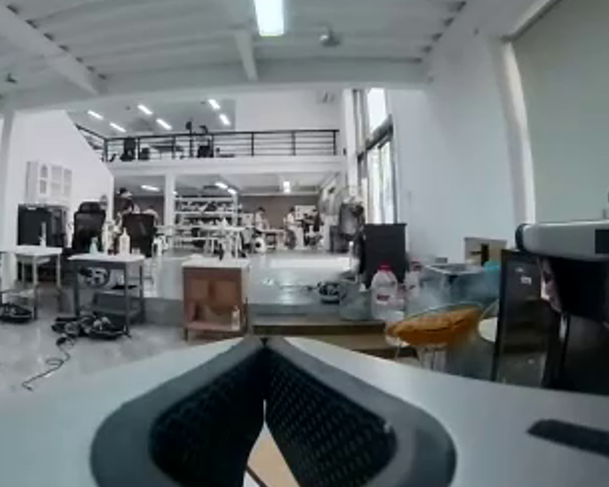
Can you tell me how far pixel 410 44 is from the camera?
2540 millimetres

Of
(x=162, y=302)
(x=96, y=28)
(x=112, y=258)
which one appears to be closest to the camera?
(x=96, y=28)

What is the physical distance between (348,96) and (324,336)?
557.0 centimetres

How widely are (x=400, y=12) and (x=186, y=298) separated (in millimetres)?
3207

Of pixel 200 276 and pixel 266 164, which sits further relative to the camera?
pixel 266 164

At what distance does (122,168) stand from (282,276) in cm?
466.1

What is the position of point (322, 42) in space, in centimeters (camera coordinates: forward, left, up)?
(191.2, -17.3, 146.2)

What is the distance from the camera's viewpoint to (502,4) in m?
1.544

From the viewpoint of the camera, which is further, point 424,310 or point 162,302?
point 162,302

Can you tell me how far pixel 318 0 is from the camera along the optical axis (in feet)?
6.123

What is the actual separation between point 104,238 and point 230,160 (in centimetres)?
373.0

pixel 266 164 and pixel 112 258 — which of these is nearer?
pixel 112 258

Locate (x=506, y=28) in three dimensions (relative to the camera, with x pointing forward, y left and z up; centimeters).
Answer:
(172.2, -158.6, 150.8)

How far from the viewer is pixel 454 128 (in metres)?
2.660

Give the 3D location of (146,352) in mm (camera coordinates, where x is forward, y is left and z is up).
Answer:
(2408, 1346, -1007)

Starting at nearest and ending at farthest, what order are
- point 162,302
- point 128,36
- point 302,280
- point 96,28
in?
point 96,28 < point 128,36 < point 162,302 < point 302,280

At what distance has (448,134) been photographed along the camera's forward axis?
9.165ft

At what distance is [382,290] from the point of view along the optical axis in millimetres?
2950

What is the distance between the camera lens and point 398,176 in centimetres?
434.3

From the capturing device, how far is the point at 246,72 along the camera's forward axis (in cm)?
263.8

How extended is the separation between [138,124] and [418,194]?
604.0 cm

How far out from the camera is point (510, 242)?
6.728 ft

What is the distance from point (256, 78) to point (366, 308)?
2.595m
